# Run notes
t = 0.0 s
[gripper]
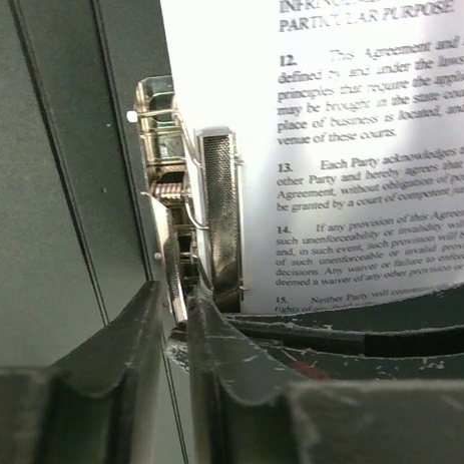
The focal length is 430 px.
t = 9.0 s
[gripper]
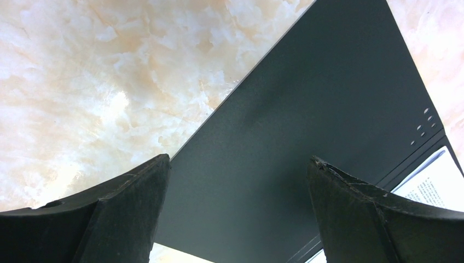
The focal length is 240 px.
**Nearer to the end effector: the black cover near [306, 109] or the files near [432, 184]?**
the black cover

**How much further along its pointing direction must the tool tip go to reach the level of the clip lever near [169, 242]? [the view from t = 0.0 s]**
1.1 centimeters

